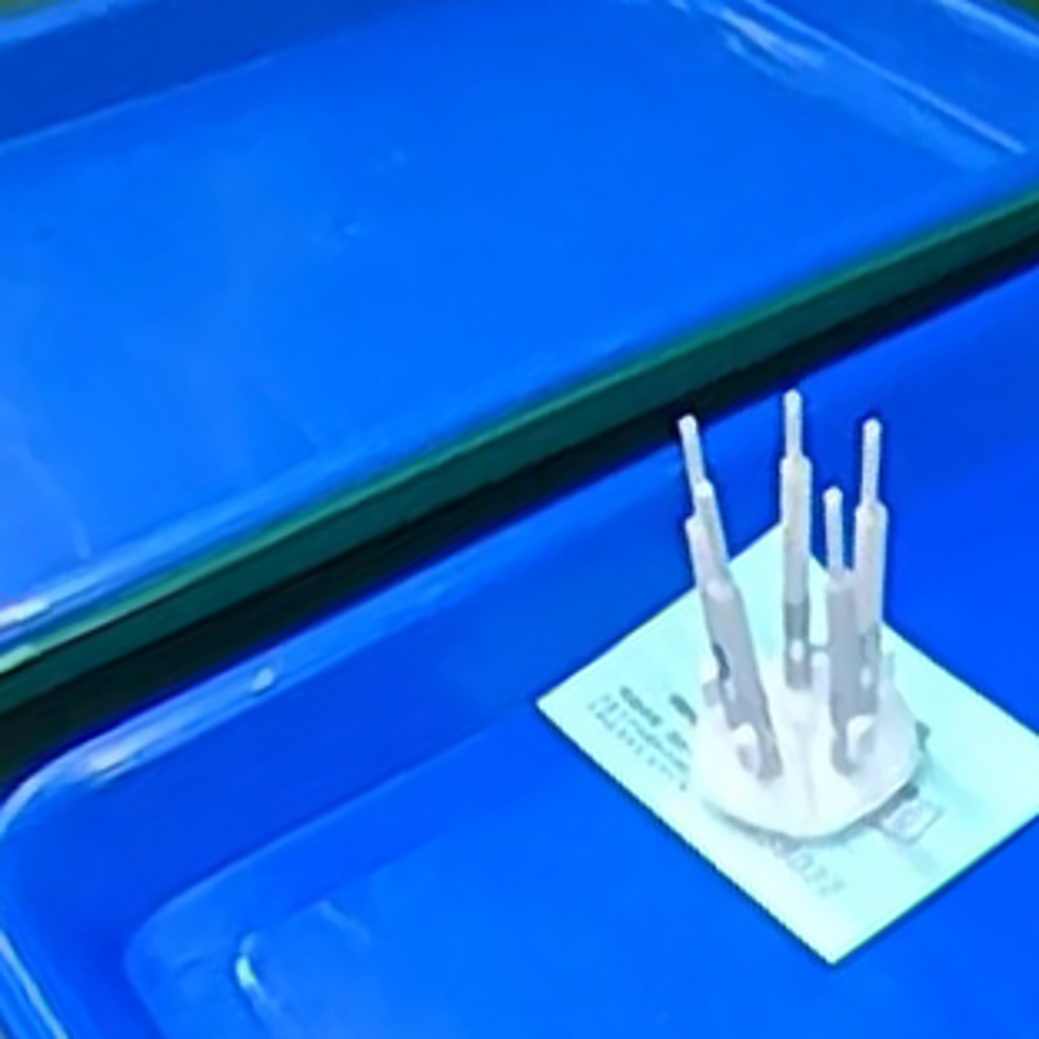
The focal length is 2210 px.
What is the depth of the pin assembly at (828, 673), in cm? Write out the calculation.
Endpoints: (789, 392), (809, 840)
Actual span ≈ 7.4 cm
Apparent span = √((809 − 789)² + (840 − 392)²) = 448 px
Distance from the camera = focal length × actual span / apparent span = 2210 × 7.4 / 448 = 36.5 cm
